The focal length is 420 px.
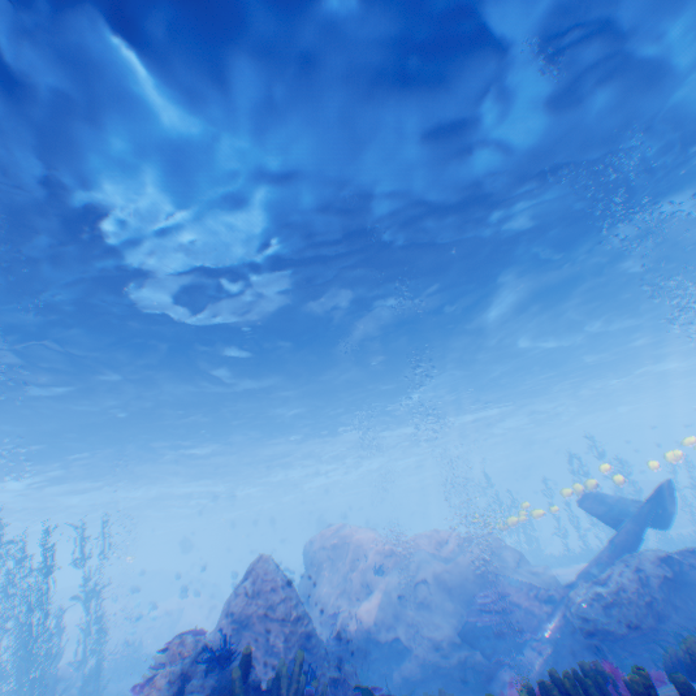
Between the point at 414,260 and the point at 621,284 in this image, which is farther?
the point at 621,284

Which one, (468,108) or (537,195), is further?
(537,195)

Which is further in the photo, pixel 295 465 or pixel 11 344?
pixel 295 465

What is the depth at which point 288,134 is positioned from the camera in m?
9.22

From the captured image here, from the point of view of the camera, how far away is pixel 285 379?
21075 mm

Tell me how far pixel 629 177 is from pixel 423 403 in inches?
798

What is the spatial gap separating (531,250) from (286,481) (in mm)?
40943

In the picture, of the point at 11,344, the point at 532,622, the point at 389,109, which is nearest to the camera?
the point at 389,109

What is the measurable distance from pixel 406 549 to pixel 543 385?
2038cm

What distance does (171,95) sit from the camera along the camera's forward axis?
8014 millimetres

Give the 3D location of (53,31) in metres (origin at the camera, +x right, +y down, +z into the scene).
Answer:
(-4.63, -4.95, 6.81)

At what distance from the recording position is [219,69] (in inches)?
307

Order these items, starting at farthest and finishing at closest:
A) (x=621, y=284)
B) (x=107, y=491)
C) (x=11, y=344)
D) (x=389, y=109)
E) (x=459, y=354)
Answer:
1. (x=107, y=491)
2. (x=459, y=354)
3. (x=621, y=284)
4. (x=11, y=344)
5. (x=389, y=109)

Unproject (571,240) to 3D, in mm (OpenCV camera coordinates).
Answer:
(8082, -3850, 15231)

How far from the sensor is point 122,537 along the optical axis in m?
62.9

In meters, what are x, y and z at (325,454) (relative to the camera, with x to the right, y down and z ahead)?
(-2.12, 10.31, 39.36)

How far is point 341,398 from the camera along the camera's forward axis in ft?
84.1

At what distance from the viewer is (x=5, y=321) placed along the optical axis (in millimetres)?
12676

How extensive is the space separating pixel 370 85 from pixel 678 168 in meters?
10.5

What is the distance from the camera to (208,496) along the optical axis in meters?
46.2

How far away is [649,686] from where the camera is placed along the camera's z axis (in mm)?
4939

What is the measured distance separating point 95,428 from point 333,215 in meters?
18.1

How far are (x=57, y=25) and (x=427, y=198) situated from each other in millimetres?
8472
